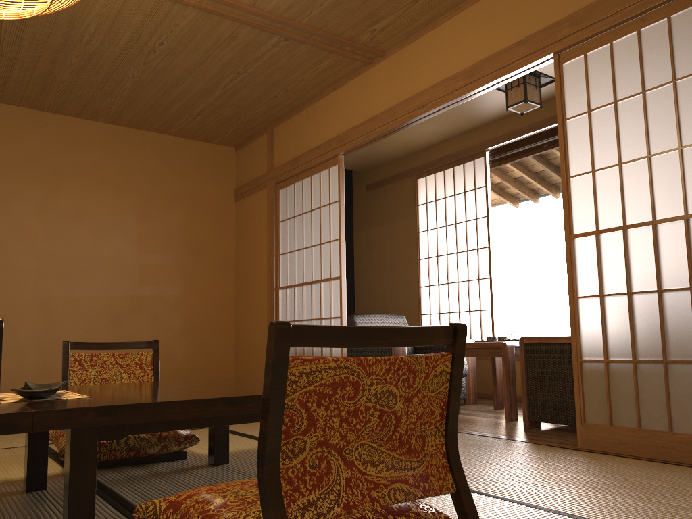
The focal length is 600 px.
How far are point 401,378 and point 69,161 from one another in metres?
4.80

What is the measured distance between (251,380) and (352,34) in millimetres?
2460

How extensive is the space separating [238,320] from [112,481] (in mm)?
3531

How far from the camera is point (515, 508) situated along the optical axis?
1.81 meters

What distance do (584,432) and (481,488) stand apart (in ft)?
3.12

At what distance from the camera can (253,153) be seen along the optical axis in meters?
5.75

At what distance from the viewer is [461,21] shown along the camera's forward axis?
356 cm

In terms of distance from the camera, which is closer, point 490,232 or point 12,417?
point 12,417

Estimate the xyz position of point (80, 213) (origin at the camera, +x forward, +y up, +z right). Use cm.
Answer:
(514, 50, -228)

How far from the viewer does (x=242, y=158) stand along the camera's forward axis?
5937mm

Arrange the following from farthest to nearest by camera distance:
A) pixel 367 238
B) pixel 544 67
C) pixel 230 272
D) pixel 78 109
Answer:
pixel 367 238, pixel 230 272, pixel 78 109, pixel 544 67

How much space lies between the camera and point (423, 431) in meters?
1.26

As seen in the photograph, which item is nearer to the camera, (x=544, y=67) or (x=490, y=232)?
(x=544, y=67)

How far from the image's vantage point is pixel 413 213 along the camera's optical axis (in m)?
6.35

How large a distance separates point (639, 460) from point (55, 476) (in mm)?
2373

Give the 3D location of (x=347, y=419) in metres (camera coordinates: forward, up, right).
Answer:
(1.13, -0.28, 0.00)

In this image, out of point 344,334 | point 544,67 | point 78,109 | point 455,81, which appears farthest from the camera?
point 78,109

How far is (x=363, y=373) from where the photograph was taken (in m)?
1.14

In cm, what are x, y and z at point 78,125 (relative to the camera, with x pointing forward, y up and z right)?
(521, 127, -233)

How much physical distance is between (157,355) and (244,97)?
2.47 meters

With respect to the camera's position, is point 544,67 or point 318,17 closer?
point 318,17

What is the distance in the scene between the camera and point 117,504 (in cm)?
195

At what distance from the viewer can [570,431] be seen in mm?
3328
